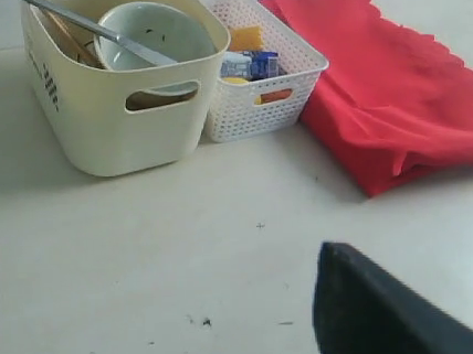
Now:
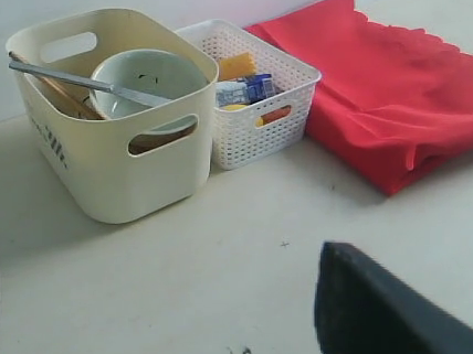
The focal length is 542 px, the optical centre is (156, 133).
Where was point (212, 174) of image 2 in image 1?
[201, 144]
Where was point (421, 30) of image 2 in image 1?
[431, 36]
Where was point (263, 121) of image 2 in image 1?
[261, 100]
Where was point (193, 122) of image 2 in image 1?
[194, 89]
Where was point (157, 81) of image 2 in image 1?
[164, 39]
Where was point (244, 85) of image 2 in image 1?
[249, 59]
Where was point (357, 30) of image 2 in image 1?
[369, 24]
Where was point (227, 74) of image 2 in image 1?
[234, 45]
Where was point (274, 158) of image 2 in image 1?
[264, 138]
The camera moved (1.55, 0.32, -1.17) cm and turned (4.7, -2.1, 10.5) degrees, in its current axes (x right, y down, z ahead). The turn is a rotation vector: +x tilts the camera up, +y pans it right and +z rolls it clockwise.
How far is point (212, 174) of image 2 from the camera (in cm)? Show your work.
In image 1: (201, 144)
Lens distortion: small
Corrected for the turn = (201, 144) rotated by (-4.7, 2.1, -10.5) degrees = (227, 178)
Shift in x = 227 - 212 = 15 px
Pixels from centre = 227 - 156 = 71 px
Depth = (focal length * move right - pixels from centre * move ahead) / shift = (542 * 1.55 - 71 * (-1.17)) / 15 = (840.1 - (-83.07)) / 15 = 923.17 / 15 = 61.5 cm
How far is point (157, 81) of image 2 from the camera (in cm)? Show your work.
In image 1: (164, 39)
Lens distortion: small
Corrected for the turn = (164, 39) rotated by (-4.7, 2.1, -10.5) degrees = (171, 82)
Shift in x = 171 - 157 = 14 px
Pixels from centre = 171 - 156 = 15 px
Depth = (focal length * move right - pixels from centre * move ahead) / shift = (542 * 1.55 - 15 * (-1.17)) / 14 = (840.1 - (-17.55)) / 14 = 857.65 / 14 = 61.3 cm
